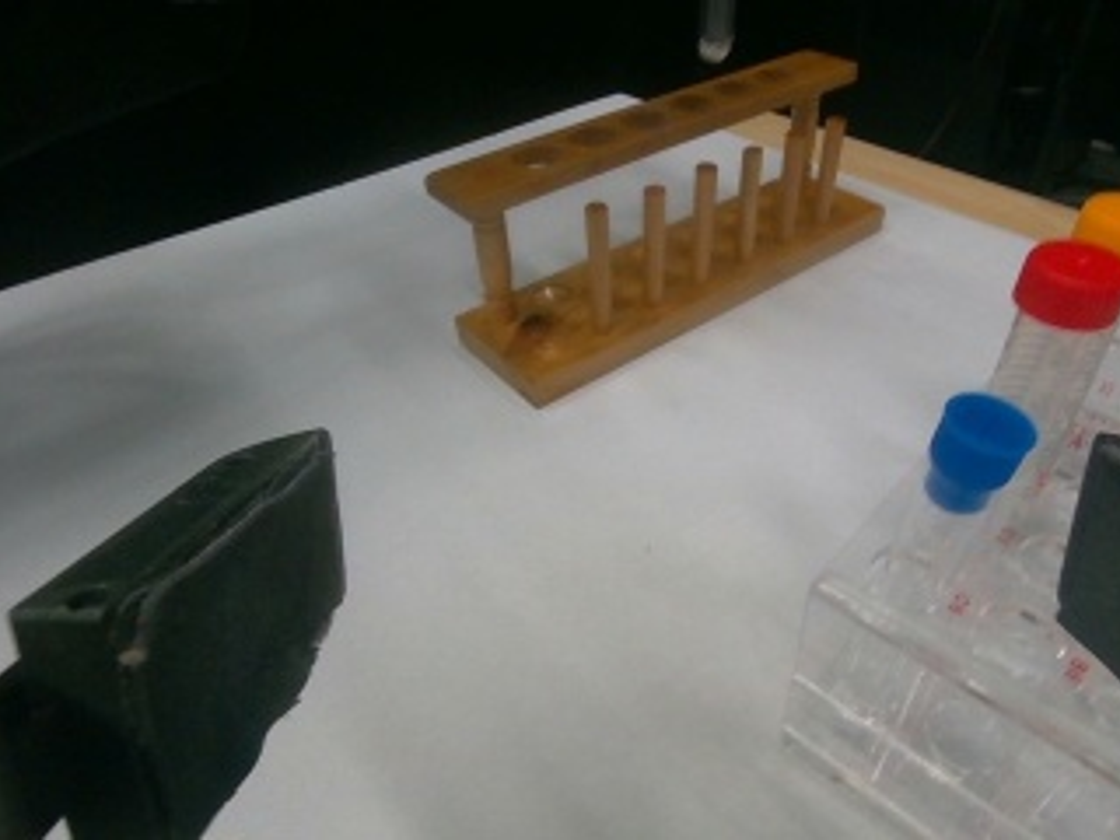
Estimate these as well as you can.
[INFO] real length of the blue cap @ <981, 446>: 2.2 centimeters
